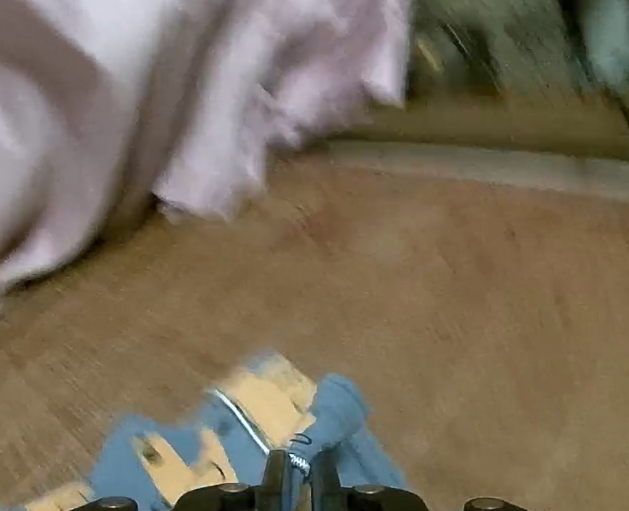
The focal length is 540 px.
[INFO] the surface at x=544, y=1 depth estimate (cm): 54
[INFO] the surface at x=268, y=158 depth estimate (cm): 58
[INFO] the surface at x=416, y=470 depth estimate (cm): 22
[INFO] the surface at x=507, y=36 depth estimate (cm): 51
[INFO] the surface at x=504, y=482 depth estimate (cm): 20
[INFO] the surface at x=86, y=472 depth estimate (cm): 27
